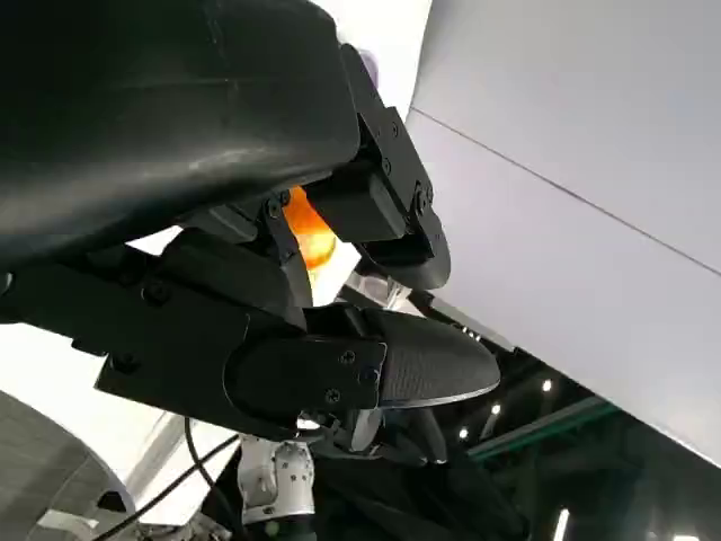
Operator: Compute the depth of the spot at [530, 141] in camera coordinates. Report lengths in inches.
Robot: 21.9 inches
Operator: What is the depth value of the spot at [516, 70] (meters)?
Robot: 0.506 meters
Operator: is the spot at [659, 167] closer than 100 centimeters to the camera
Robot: yes
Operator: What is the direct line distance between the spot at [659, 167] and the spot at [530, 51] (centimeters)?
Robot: 19.3 centimeters
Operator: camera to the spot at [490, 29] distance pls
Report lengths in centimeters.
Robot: 49.2 centimeters
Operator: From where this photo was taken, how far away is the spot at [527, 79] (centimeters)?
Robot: 50.6 centimeters
